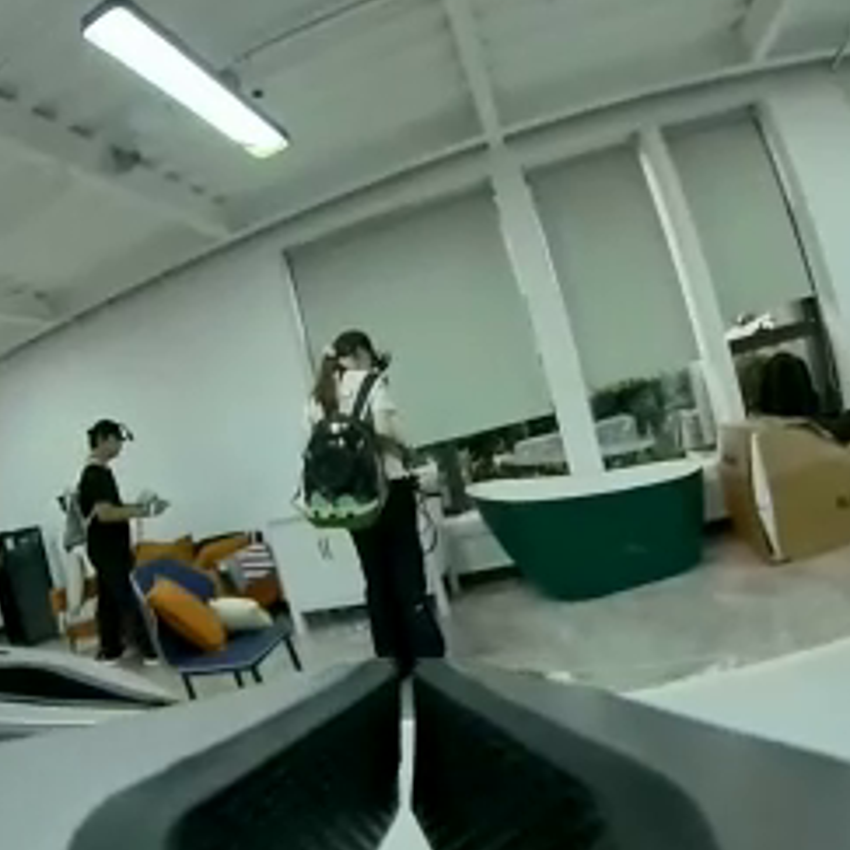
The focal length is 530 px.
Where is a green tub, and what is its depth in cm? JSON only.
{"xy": [620, 529], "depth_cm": 240.8}
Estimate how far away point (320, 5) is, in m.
1.849
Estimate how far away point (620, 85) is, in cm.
270.4
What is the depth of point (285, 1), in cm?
177.8
